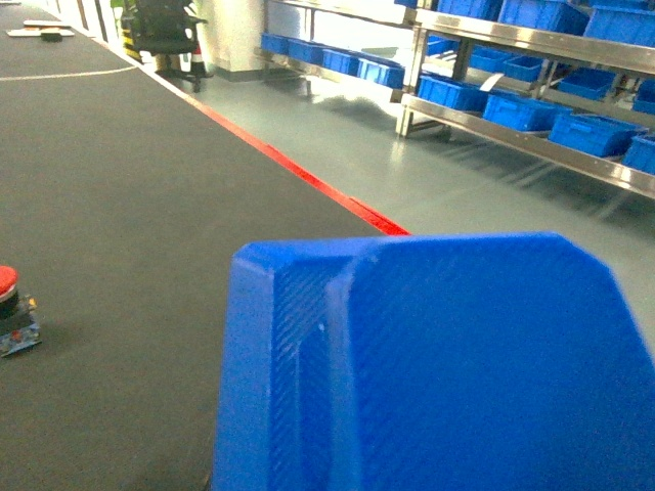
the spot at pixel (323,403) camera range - 6.5 centimeters
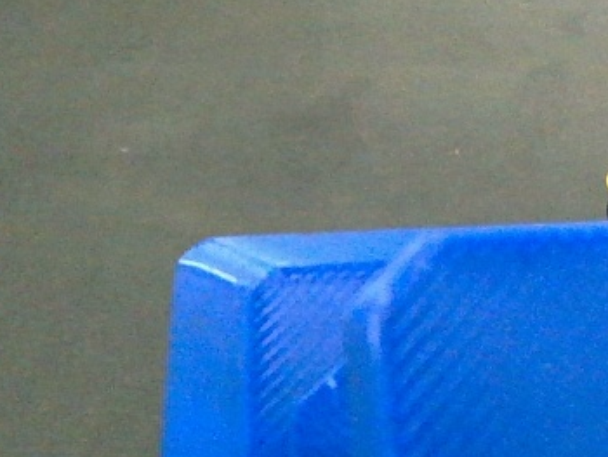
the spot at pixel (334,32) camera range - 83.3 centimeters
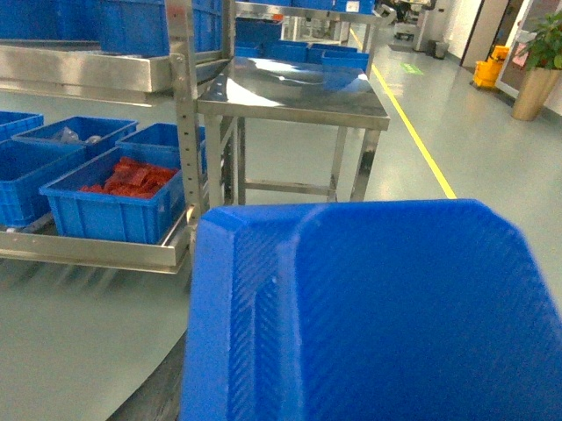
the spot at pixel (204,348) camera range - 7.9 centimeters
